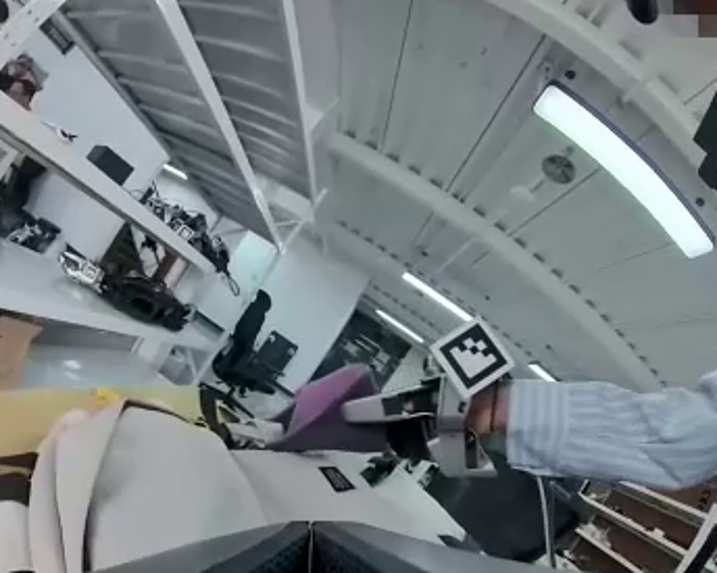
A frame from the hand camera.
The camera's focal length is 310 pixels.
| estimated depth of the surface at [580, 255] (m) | 2.65 |
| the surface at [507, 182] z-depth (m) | 2.58 |
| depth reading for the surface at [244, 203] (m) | 1.70 |
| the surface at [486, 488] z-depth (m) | 0.60 |
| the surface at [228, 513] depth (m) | 0.16 |
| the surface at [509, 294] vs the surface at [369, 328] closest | surface at [509, 294] |
